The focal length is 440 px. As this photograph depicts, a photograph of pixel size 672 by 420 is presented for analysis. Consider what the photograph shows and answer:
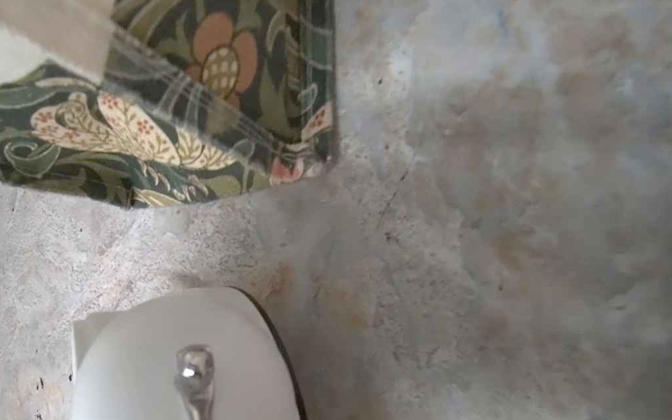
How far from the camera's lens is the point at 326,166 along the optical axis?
0.167 meters

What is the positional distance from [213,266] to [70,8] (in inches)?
5.00

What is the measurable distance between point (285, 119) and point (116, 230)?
0.445ft

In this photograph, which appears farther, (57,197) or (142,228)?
(57,197)

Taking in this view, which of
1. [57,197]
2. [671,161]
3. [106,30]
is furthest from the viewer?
[57,197]

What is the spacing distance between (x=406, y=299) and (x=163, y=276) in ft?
0.419

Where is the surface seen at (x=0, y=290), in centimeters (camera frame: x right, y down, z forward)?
(-28.7, 6.1, 32.4)

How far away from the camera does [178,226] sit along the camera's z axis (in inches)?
8.29

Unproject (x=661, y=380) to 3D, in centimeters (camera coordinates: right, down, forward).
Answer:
(7.4, 3.9, 12.0)

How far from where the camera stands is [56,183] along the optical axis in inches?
7.17

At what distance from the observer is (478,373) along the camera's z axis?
13.8cm

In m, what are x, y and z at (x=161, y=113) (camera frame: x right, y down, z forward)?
(-0.044, -0.023, 0.111)

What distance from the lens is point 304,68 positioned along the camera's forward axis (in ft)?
0.575

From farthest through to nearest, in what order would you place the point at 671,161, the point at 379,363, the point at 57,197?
the point at 57,197, the point at 379,363, the point at 671,161

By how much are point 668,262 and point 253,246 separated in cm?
12.6

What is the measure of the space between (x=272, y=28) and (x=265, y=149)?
0.034 meters

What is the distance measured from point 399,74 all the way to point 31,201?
285mm

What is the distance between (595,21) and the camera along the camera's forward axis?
0.137 metres

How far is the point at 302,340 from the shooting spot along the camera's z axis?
0.169 m

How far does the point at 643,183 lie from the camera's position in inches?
5.01

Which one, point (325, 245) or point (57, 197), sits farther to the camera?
point (57, 197)

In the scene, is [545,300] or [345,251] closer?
[545,300]

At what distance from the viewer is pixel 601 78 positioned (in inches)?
5.30
